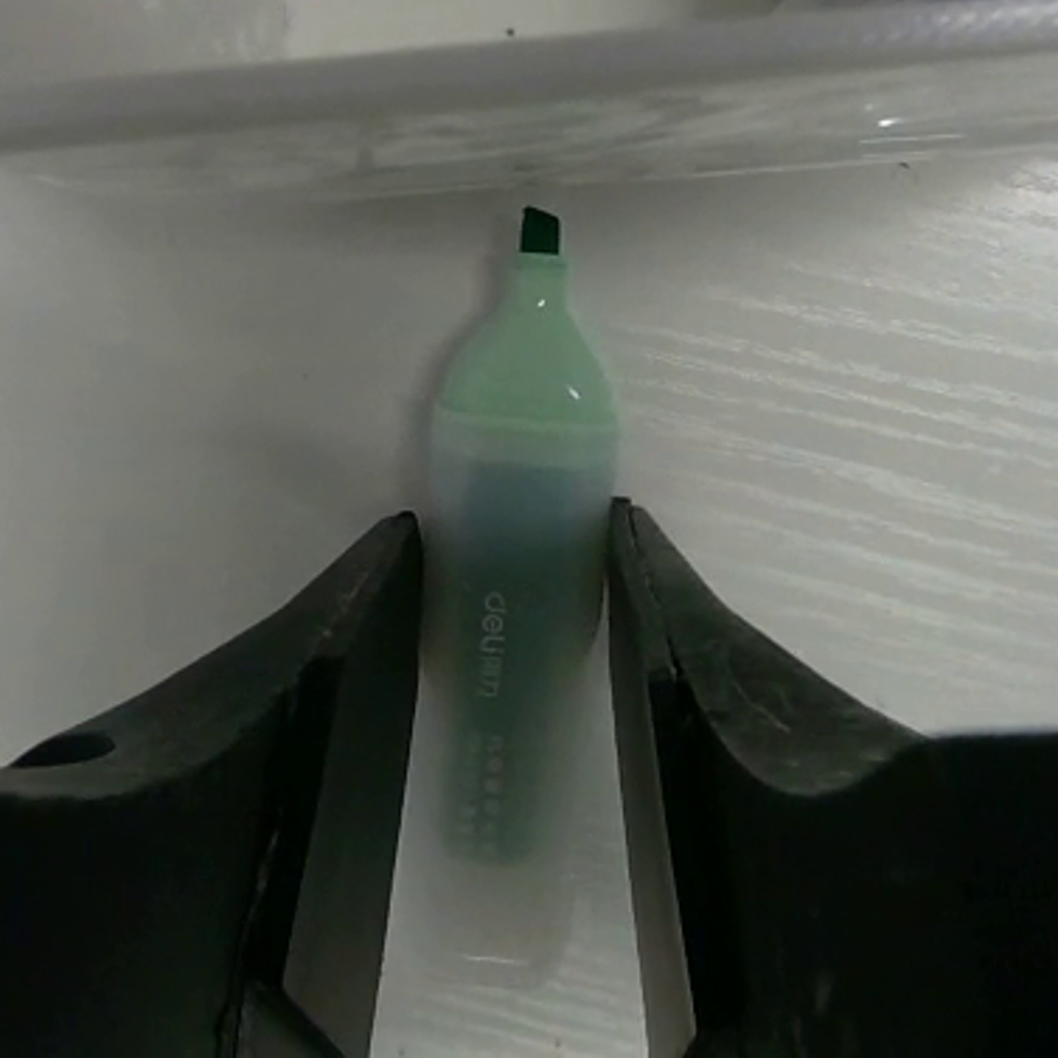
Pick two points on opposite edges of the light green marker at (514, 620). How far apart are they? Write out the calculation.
True span ≈ 8.8 cm
Edge pixels: (502, 863), (535, 207)
Span in pixels = sqrt((535 - 502)^2 + (863 - 207)^2) = 657 px
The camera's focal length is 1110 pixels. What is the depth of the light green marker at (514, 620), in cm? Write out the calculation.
Distance from the camera = focal length * true span / span in pixels = 1110 * 8.8 / 657 = 14.9 cm
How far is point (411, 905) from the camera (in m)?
0.159
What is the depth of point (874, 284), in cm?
14.7
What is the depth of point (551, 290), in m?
0.146
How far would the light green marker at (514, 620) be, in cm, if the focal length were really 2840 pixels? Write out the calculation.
Distance from the camera = focal length * true span / span in pixels = 2840 * 8.8 / 657 = 38.0 cm
